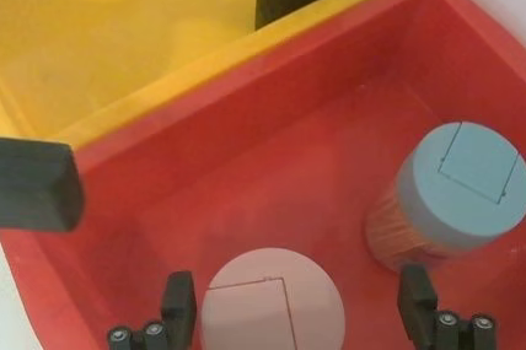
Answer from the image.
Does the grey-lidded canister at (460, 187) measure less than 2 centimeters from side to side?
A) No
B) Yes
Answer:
A
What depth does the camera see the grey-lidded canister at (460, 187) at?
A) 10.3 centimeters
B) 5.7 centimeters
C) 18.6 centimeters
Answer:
C
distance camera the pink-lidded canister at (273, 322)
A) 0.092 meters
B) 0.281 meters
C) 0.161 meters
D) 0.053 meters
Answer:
C
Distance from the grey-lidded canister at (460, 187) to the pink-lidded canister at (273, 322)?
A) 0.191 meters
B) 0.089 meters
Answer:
B
